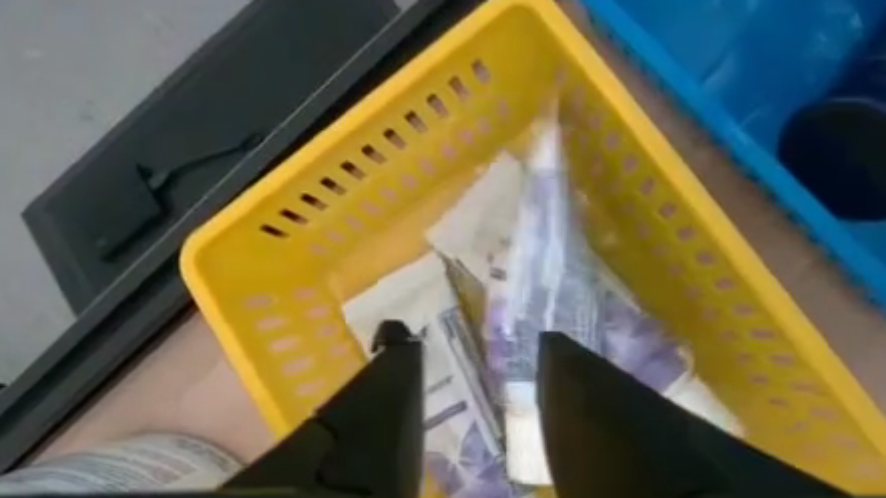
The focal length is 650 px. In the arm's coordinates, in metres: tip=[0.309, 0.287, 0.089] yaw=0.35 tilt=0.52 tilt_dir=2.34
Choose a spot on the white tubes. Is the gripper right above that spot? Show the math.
White tubes: pixel (515, 400)
Going straight down, the gripper lands at: (510, 341)
Offset right in the image ≈ 0.000 m
Offset up in the image ≈ -0.016 m
Image right, in the arm's axes = (cos(yaw), sin(yaw)) = (cos(0.35), sin(0.35)) = (0.939, 0.343)
Image up, in the arm's axes = (-sin(yaw), cos(yaw)) = (-0.343, 0.939)
Move = offset right * image right + offset up * image up = 0.000 * (0.939, 0.343) + (-0.016) * (-0.343, 0.939) = (0.005, -0.015) m
Goal = tip + move = (0.309, 0.287) + (0.005, -0.015) = (0.314, 0.272) m
Length of the move = sqrt(0.005^2 + (-0.015)^2) = 0.016 m
Lined up (within 0.02 m)? 0.016 < 0.02, so yes
